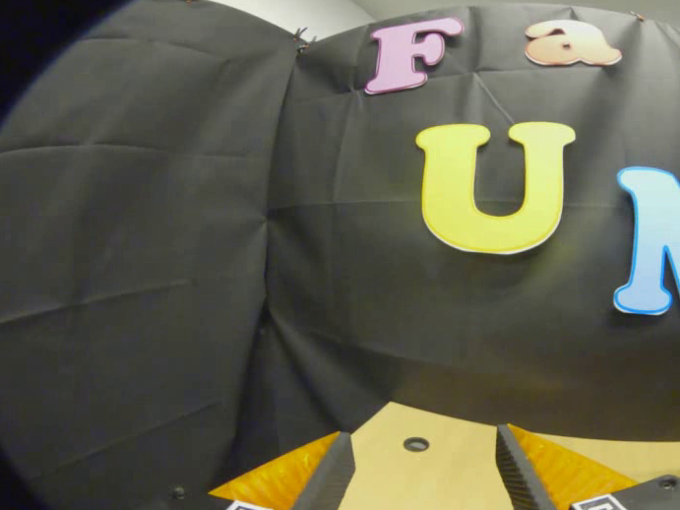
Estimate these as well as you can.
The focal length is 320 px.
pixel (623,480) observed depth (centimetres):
4.4
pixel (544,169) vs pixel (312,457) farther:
pixel (544,169)
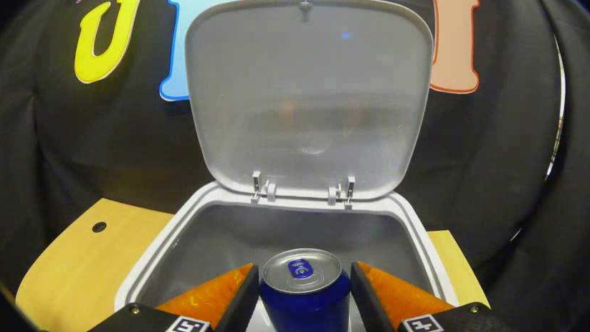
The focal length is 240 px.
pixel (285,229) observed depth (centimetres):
24.2
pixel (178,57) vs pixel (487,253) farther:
pixel (487,253)
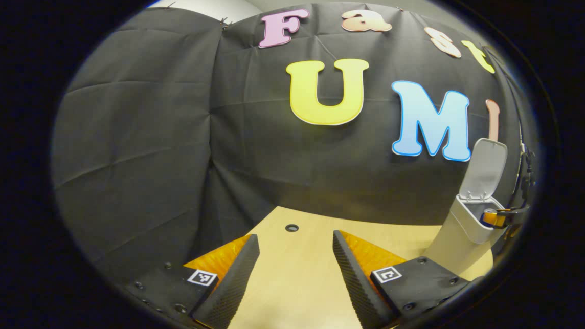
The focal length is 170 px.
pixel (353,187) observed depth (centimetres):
65.4
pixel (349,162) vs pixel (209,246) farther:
pixel (209,246)
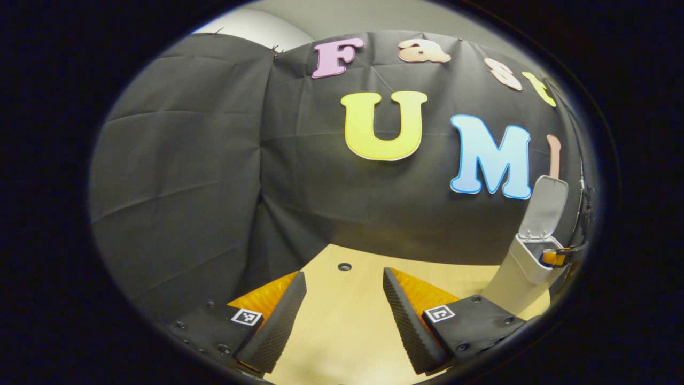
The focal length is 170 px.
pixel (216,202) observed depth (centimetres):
63.2
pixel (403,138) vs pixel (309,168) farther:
pixel (309,168)
